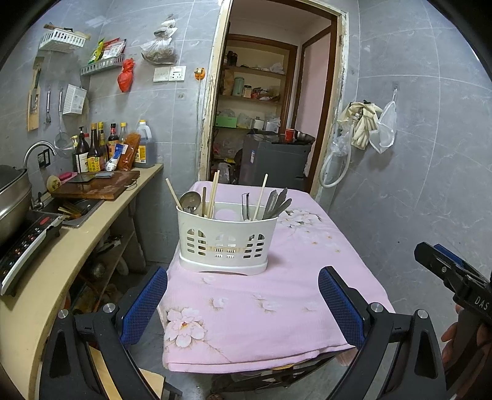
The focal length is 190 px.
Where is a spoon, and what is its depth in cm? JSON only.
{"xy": [189, 200], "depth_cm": 34.0}
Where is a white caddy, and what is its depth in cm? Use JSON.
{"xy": [226, 238], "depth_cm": 33.2}
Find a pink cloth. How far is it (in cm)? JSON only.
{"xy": [261, 308], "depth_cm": 27.6}
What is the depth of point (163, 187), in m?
1.03
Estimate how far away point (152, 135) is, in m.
0.88
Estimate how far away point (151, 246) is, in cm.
121.6
